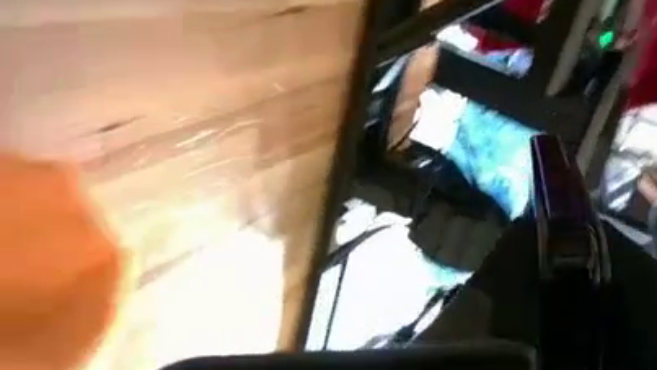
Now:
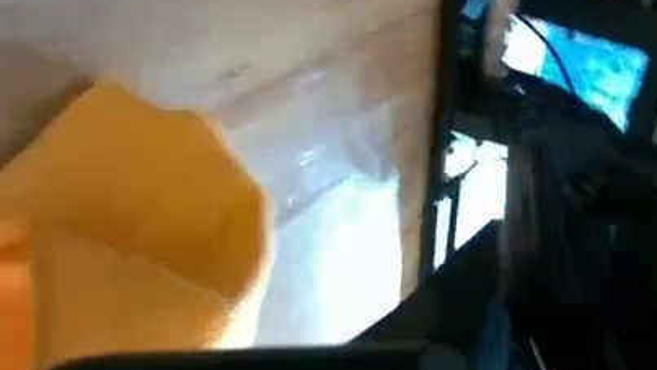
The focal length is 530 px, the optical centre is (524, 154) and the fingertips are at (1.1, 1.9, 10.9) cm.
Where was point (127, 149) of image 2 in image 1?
out of view
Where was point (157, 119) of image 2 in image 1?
[17, 170]
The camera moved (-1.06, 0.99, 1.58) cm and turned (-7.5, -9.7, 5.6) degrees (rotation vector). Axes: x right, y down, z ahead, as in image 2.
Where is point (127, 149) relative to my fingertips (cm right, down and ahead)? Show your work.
In image 1: out of view, so can't triangulate
Depth by eye ≈ 21.2 cm
Right of the camera ≈ -16.1 cm
Down from the camera ≈ -0.2 cm
Offset = (right, down, depth) − fingertips = (-16.1, -0.2, 21.2) − (1.1, 1.9, 10.9) = (-17.2, -2.1, 10.3) cm
If I closed now, would that point be between the fingertips? no
